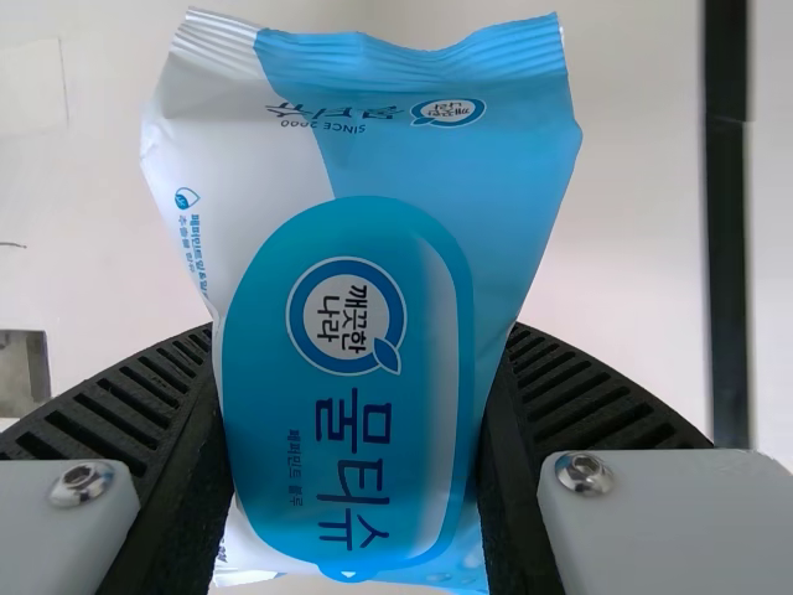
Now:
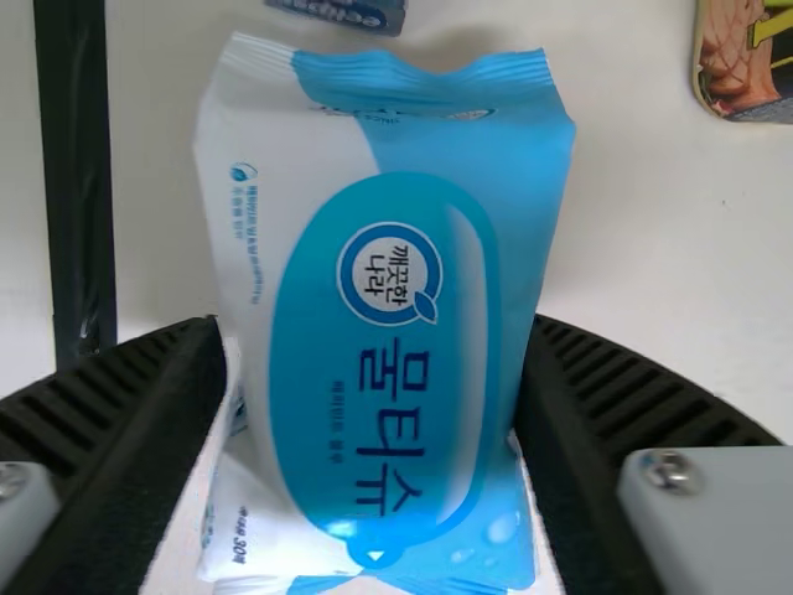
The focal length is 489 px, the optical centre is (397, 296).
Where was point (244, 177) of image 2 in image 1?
moved
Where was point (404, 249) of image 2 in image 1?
moved
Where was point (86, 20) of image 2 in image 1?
[736, 322]
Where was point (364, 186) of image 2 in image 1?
moved
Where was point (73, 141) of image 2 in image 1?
[727, 393]
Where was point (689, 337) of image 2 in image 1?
out of view
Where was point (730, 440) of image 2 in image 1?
on the gripper
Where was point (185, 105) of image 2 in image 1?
out of view
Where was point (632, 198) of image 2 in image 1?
out of view
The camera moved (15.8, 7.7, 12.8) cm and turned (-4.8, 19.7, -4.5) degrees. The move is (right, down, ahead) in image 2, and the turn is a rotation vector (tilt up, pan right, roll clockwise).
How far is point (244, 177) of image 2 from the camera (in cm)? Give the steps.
In image 1: it moved, so can't triangulate
Depth by eye ~ 8.3 cm
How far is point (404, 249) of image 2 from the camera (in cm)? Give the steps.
In image 1: it moved, so can't triangulate
Depth by eye ~ 8.4 cm
